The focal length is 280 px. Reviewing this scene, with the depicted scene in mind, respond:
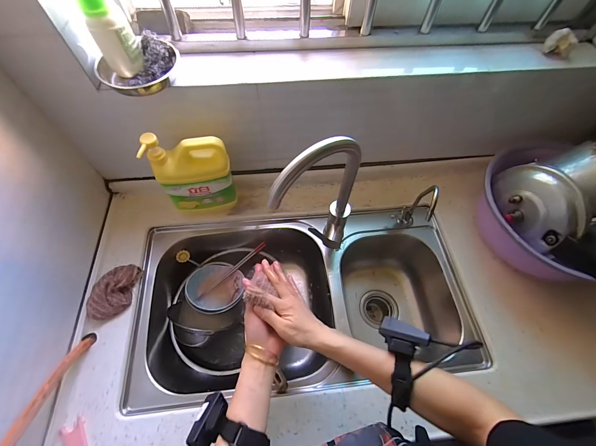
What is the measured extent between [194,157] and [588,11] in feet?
2.780

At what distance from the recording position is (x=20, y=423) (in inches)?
15.63

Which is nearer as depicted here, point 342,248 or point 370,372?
point 370,372

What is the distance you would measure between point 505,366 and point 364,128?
2.270ft

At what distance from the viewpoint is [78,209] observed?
601 millimetres

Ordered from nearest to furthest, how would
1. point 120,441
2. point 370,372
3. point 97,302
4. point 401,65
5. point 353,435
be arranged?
point 353,435
point 370,372
point 120,441
point 97,302
point 401,65

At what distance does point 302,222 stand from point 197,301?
1.130 ft

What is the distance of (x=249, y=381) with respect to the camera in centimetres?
40.6

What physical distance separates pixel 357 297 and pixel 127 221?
638mm

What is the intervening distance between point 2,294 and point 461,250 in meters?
0.879

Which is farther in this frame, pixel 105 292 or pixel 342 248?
pixel 342 248

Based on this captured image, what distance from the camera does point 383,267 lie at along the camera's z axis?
84.9 centimetres

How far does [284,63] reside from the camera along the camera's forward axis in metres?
0.555

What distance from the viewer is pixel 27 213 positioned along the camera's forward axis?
48.1 cm

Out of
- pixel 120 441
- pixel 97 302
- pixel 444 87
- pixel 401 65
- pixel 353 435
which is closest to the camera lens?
pixel 353 435

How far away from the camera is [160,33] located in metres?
0.532

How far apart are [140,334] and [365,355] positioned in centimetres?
46.4

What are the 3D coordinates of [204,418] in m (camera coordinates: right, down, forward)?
(-0.126, 0.263, 0.383)

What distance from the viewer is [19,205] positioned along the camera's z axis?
0.466 m

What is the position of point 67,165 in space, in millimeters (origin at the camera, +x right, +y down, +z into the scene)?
(-467, -117, 577)

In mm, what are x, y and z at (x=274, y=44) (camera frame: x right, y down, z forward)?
(-45, -342, 547)

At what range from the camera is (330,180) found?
0.768 meters

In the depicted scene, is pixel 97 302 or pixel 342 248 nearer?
pixel 97 302
